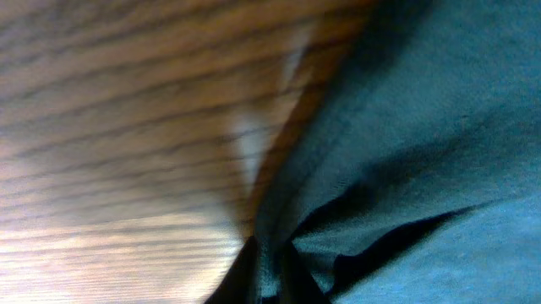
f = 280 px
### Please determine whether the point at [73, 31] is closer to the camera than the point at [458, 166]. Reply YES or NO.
YES.

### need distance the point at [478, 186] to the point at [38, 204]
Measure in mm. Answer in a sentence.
Measured point to point, the point at [478, 186] and the point at [38, 204] are 121 mm apart.

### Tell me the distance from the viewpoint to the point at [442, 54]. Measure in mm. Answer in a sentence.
In this image, the depth of the point at [442, 54] is roughly 48 mm.

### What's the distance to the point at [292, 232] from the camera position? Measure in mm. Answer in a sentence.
The camera is separated from the point at [292, 232] by 80 mm.

